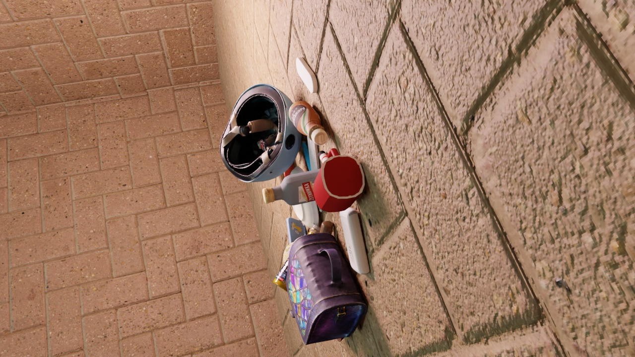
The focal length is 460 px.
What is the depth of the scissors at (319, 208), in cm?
119.7
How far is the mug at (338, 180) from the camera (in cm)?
86.7
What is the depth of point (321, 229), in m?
1.17
